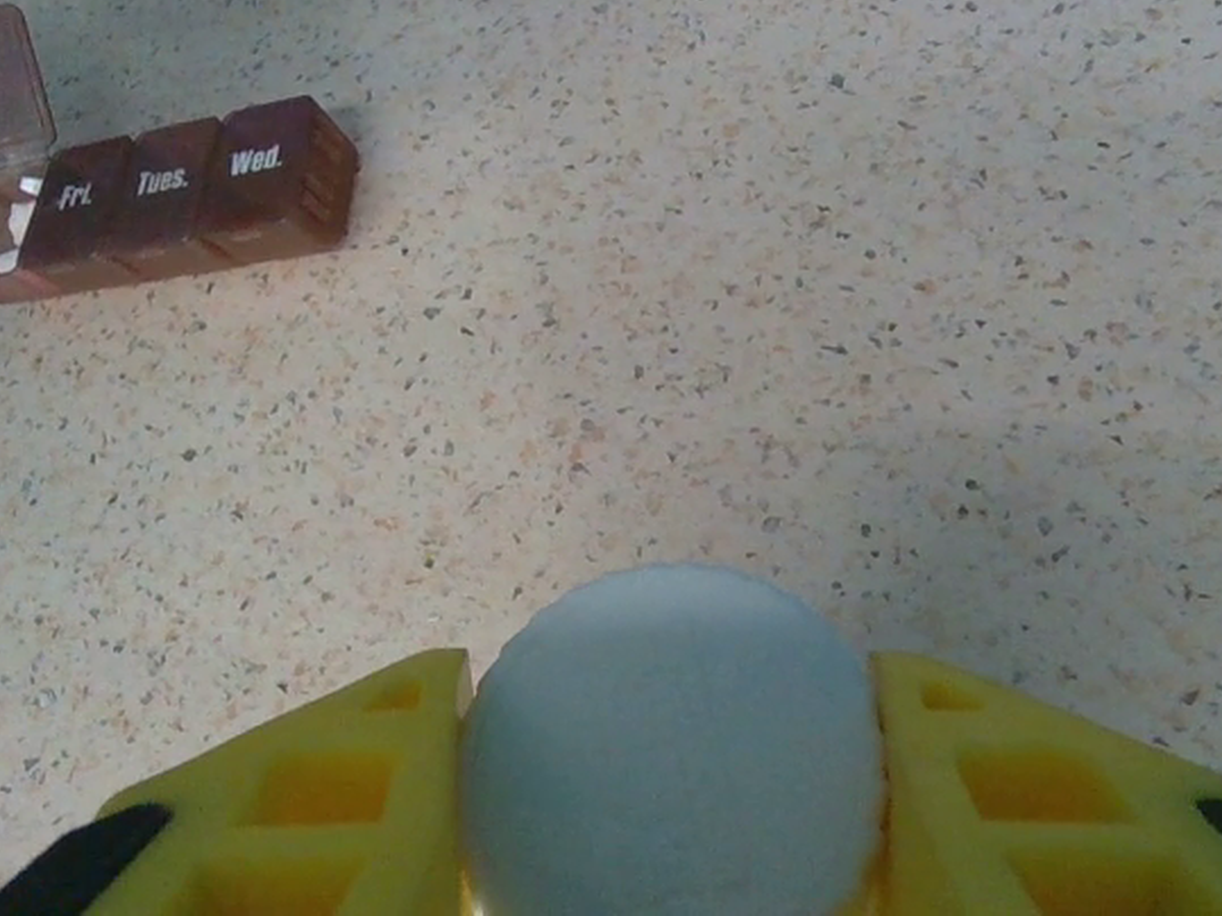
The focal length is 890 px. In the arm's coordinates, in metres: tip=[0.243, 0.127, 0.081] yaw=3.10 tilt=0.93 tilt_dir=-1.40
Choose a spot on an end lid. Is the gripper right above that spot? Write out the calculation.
End lid: at (1, 78)
Spot straight below the gripper: (678, 710)
Error right in the image ≈ -0.201 m
Error up in the image ≈ 0.173 m
Image right, in the arm's axes = (cos(yaw), sin(yaw)) = (cos(3.10), sin(3.10)) = (-0.999, 0.042)
Image up, in the arm's axes = (-sin(yaw), cos(yaw)) = (-0.042, -0.999)
Move = error right * image right + error up * image up = -0.201 * (-0.999, 0.042) + 0.173 * (-0.042, -0.999) = (0.194, -0.181) m
New position = tip + move = (0.243, 0.127) + (0.194, -0.181) = (0.437, -0.054) m
Length of the move = sqrt(0.194^2 + (-0.181)^2) = 0.265 m
Lined up (within 0.02 m)? 0.265 >= 0.02, so no
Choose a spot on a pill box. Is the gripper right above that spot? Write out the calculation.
Pill box: at (153, 191)
Spot straight below the gripper: (678, 710)
Error right in the image ≈ -0.150 m
Error up in the image ≈ 0.133 m
Image right, in the arm's axes = (cos(yaw), sin(yaw)) = (cos(3.10), sin(3.10)) = (-0.999, 0.042)
Image up, in the arm's axes = (-sin(yaw), cos(yaw)) = (-0.042, -0.999)
Move = error right * image right + error up * image up = -0.150 * (-0.999, 0.042) + 0.133 * (-0.042, -0.999) = (0.144, -0.139) m
New position = tip + move = (0.243, 0.127) + (0.144, -0.139) = (0.387, -0.012) m
Length of the move = sqrt(0.144^2 + (-0.139)^2) = 0.200 m
Lined up (within 0.02 m)? 0.200 >= 0.02, so no
